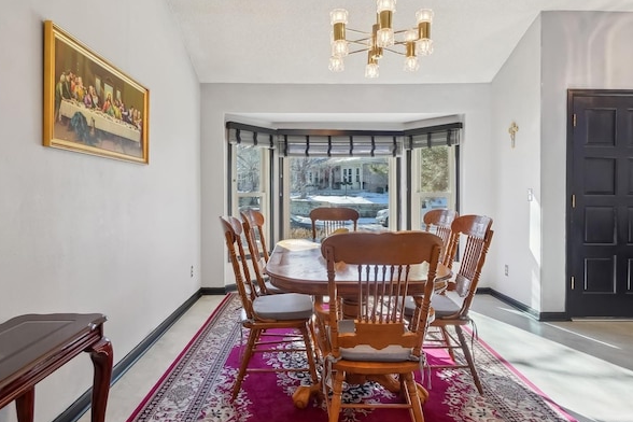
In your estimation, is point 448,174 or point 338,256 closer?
point 338,256

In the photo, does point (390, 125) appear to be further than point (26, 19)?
Yes

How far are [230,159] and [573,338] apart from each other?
12.4 ft

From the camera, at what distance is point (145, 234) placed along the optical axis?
2800 millimetres

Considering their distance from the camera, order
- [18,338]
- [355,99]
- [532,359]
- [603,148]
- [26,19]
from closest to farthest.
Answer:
[18,338]
[26,19]
[532,359]
[603,148]
[355,99]

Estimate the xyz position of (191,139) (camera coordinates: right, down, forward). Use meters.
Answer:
(-1.34, -0.77, 3.91)

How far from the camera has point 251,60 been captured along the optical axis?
3896 millimetres

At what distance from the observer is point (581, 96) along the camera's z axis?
3405 millimetres

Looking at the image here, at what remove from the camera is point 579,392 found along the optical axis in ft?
7.14

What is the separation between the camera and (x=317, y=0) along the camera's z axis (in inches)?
129

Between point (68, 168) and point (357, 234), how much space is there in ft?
5.05

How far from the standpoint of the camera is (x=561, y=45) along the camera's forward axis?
11.2ft

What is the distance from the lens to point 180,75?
356 cm

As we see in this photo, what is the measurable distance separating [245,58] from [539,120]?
116 inches

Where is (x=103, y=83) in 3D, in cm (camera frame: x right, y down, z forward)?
(-128, -77, 219)

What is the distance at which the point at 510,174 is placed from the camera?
153 inches

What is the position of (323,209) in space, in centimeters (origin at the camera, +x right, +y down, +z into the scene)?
(7, -2, 363)

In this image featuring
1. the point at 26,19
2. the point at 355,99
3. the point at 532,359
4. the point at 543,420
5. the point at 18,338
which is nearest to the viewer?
the point at 18,338

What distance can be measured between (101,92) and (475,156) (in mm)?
3777

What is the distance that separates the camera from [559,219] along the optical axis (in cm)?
342

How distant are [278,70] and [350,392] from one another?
328 centimetres

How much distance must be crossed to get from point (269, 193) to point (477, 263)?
3270mm

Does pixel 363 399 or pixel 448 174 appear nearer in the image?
pixel 363 399
